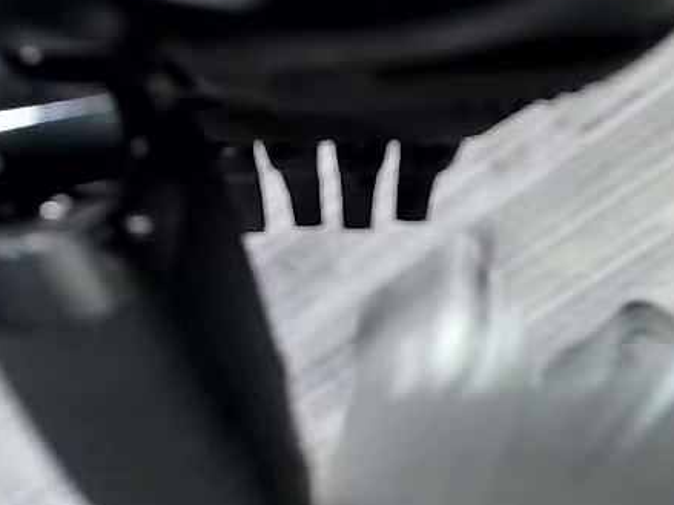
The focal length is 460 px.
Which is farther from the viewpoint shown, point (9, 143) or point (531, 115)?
point (531, 115)

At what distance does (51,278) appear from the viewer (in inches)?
2.36

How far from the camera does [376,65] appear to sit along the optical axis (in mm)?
64

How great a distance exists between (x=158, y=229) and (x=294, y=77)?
28 mm

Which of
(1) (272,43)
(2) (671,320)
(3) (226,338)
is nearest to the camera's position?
(1) (272,43)

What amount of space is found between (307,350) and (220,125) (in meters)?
0.57

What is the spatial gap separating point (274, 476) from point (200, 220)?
0.07 metres

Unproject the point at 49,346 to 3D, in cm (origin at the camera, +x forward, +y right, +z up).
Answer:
(7.1, -4.3, -1.4)

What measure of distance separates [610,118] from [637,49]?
0.58m

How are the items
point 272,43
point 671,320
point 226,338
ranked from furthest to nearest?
point 671,320
point 226,338
point 272,43

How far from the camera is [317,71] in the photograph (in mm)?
63

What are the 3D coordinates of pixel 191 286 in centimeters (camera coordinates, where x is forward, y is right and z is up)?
(7.6, -2.4, -0.5)

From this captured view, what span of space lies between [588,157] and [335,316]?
0.38 metres

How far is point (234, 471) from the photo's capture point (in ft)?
0.33

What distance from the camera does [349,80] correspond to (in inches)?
2.59

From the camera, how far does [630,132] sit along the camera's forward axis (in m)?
0.55

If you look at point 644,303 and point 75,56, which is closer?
point 75,56

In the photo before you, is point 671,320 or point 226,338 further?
point 671,320

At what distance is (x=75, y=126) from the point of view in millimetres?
62

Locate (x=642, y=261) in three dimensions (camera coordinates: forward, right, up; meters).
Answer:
(0.552, 0.371, -0.011)

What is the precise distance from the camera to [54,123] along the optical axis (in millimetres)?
63

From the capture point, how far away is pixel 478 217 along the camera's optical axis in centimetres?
58.1

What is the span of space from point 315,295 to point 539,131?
35.6 centimetres
